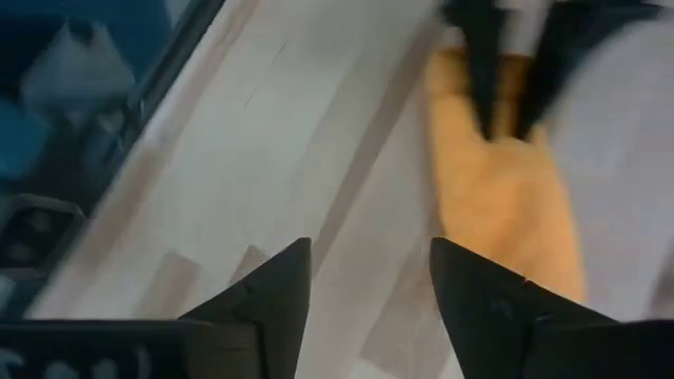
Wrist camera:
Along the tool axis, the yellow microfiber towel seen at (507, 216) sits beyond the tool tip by nine centimetres.
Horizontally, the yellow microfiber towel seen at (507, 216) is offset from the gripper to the right.
